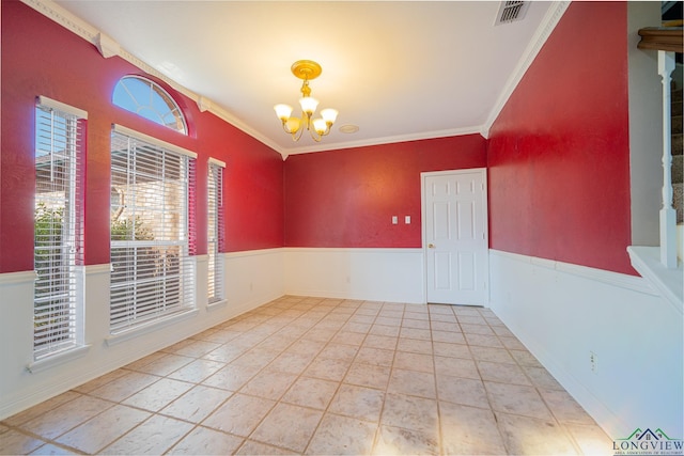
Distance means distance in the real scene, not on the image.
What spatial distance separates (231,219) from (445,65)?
307cm

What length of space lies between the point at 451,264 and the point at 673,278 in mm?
3039

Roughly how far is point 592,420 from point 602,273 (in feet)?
2.83

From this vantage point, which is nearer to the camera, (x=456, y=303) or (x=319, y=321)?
(x=319, y=321)

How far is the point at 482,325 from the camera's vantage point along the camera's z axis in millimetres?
3146

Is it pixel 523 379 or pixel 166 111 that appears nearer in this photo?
pixel 523 379

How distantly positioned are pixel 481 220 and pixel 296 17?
3.47m

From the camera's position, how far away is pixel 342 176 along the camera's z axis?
4.62 m

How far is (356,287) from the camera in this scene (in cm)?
452

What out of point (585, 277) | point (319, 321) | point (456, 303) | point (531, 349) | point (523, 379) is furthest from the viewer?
point (456, 303)

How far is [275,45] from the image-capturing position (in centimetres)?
215

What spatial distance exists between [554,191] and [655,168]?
732 mm

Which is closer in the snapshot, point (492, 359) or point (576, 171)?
point (576, 171)

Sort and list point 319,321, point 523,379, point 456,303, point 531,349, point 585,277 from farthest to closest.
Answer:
point 456,303, point 319,321, point 531,349, point 523,379, point 585,277

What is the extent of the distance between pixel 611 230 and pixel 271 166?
14.0 feet

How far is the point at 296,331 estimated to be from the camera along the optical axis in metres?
2.99

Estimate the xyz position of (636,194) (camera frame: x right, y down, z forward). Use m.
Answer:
(1.43, -0.16, 1.26)

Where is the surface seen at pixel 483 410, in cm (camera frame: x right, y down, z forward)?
(88, 114, 162)

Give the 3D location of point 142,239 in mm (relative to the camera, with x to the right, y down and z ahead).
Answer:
(-1903, 112, 2482)

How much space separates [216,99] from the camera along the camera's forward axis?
3070 mm

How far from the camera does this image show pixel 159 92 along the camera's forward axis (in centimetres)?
273

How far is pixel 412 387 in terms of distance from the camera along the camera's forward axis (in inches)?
74.4

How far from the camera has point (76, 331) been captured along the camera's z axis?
6.43 feet
